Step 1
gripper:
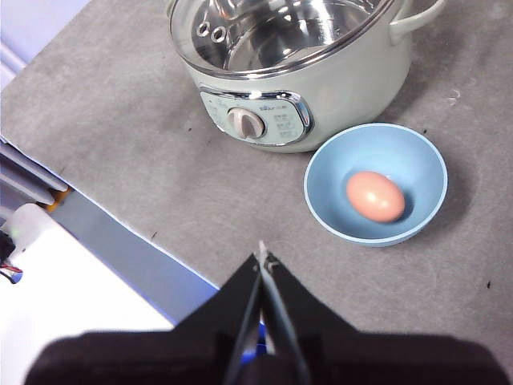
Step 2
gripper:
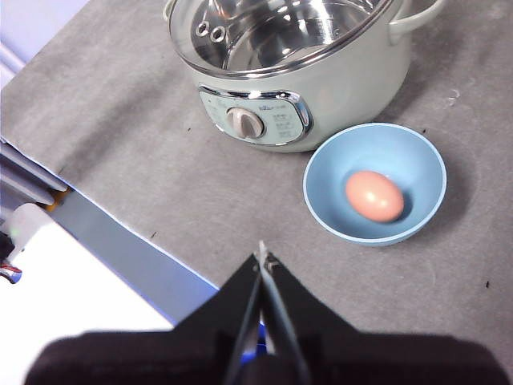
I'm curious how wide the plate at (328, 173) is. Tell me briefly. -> Maybe 12.1cm.
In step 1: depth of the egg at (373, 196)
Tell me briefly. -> Approximately 33.1cm.
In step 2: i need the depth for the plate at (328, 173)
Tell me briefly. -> Roughly 36.4cm from the viewpoint.
